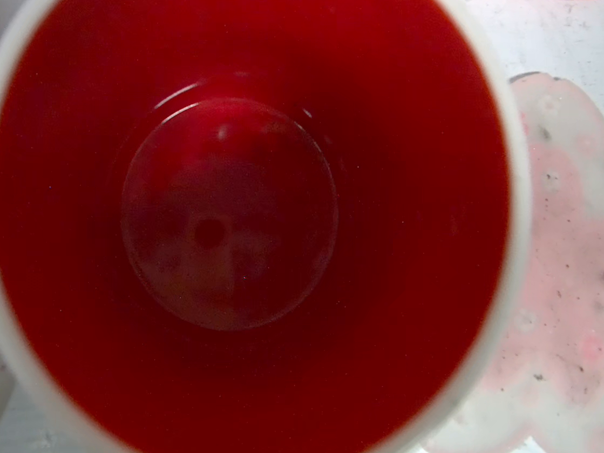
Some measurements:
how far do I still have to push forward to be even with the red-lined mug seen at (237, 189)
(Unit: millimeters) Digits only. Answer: 55
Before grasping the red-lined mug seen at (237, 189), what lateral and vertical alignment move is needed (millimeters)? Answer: 2 left, then 30 up
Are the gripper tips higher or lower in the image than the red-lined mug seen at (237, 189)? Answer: lower
